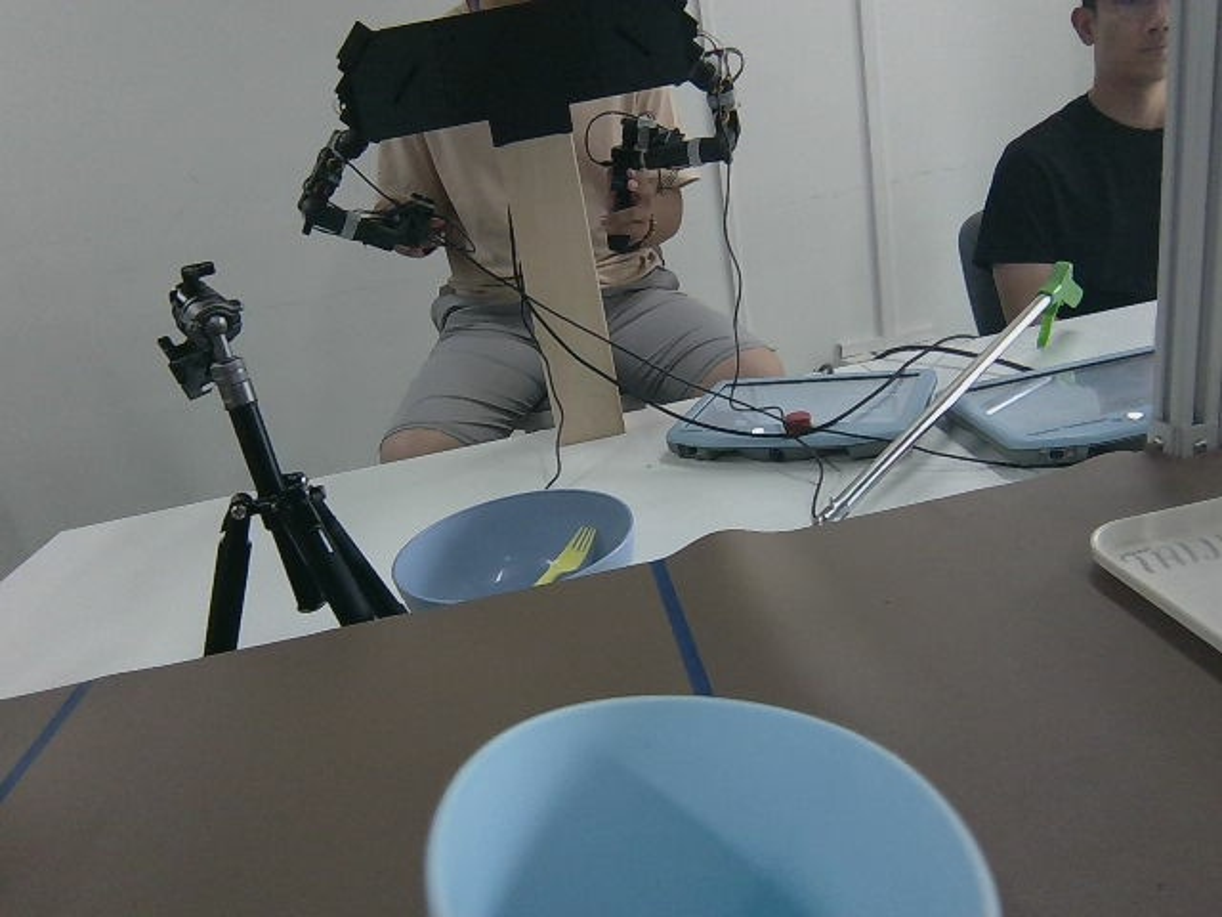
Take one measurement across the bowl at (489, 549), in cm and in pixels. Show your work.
Physical size ~ 19.5 cm
Edge pixels: (393, 571), (631, 516)
Size in pixels = sqrt((631 - 393)**2 + (571 - 516)**2) = 244 px
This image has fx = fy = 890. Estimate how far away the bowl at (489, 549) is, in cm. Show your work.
Distance = focal length * physical size / size in pixels = 890 * 19.5 / 244 = 71.1 cm
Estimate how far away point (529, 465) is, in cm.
115.5
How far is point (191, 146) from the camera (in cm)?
220.6
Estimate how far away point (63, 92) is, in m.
2.123
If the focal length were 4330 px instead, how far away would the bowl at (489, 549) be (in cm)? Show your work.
Distance = focal length * physical size / size in pixels = 4330 * 19.5 / 244 = 346.0 cm
